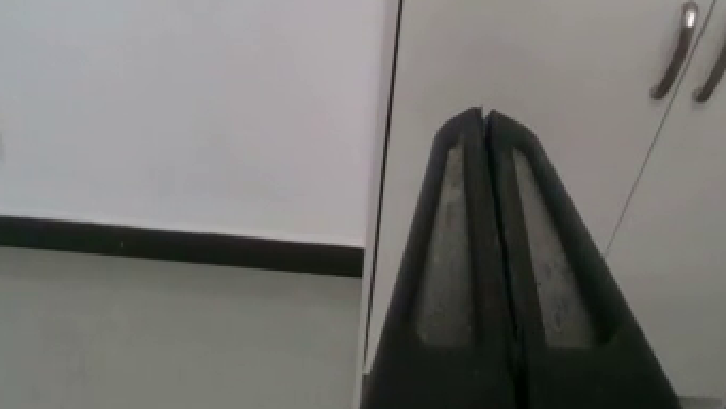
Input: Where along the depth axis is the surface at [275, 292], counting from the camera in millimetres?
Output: Looks like 1303 mm.
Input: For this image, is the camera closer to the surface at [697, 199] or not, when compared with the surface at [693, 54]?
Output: no
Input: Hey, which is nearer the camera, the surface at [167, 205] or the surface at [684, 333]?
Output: It looks like the surface at [684, 333] is nearer.
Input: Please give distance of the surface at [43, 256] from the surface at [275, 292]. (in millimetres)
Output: It comes to 429 mm.
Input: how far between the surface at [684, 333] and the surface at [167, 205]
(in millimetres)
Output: Roughly 854 mm.
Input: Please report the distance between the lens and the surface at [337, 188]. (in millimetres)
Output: It's 1185 mm away.
